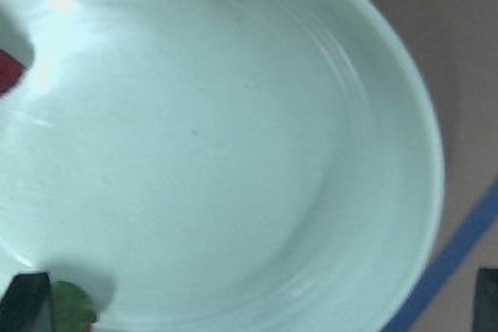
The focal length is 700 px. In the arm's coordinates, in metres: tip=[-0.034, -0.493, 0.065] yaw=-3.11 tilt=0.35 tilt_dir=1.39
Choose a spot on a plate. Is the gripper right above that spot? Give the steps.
Plate: pixel (210, 153)
Where the gripper would land: (268, 130)
Error right in the image ≈ -0.018 m
Error up in the image ≈ -0.009 m
Image right, in the arm's axes = (cos(yaw), sin(yaw)) = (cos(-3.11), sin(-3.11)) = (-1.000, -0.032)
Image up, in the arm's axes = (-sin(yaw), cos(yaw)) = (0.032, -1.000)
Move = error right × image right + error up × image up = -0.018 × (-1.000, -0.032) + (-0.009) × (0.032, -1.000) = (0.018, 0.010) m
Target = tip + move = (-0.034, -0.493) + (0.018, 0.010) = (-0.016, -0.483) m
Distance to move = √(0.018² + 0.010²) = 0.021 m
Lined up (within 0.02 m)? 0.021 ≥ 0.02, so no
